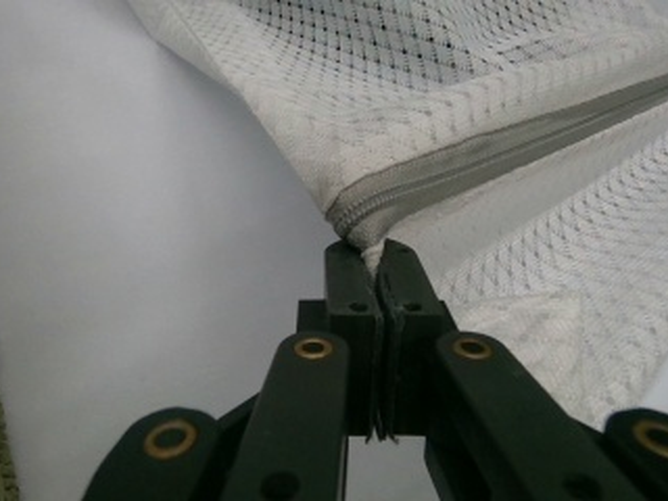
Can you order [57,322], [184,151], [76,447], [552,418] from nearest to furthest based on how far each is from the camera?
[552,418], [76,447], [57,322], [184,151]

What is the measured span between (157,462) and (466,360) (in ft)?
0.15

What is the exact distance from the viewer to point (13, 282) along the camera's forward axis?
14.8 centimetres

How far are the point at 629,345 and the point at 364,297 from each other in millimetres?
116

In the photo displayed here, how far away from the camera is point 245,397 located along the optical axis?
0.14m

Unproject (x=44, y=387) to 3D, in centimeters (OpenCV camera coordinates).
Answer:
(-8.4, 4.0, 12.8)

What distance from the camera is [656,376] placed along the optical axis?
0.15 m

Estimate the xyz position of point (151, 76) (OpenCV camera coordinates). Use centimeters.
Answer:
(-9.5, -9.0, 23.1)

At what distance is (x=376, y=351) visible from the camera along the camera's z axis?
0.08 m

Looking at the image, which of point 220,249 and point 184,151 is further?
point 184,151

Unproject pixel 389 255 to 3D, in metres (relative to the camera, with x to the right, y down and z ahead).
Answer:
(0.012, 0.001, 0.099)

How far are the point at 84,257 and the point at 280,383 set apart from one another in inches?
4.95

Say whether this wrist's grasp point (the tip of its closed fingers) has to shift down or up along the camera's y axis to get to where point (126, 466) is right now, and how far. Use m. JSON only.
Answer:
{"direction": "down", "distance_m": 0.017}

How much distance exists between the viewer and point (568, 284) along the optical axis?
0.17 m

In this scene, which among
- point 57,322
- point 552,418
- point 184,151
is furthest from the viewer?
point 184,151

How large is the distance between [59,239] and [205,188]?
5.7 centimetres

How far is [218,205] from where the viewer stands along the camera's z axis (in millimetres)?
181

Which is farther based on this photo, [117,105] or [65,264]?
[117,105]

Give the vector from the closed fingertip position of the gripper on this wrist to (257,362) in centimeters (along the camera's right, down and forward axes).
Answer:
(-3.0, 2.8, 2.9)

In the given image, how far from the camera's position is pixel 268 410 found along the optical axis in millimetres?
58

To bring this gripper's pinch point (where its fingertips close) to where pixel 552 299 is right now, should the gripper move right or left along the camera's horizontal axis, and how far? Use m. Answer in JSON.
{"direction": "right", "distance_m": 0.070}

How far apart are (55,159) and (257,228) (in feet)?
0.30

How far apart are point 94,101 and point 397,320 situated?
0.20 metres

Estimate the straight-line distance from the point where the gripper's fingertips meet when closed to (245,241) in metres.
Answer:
0.07

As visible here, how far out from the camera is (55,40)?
0.791 ft

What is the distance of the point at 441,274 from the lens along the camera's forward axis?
0.493ft

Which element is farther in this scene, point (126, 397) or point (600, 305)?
point (600, 305)
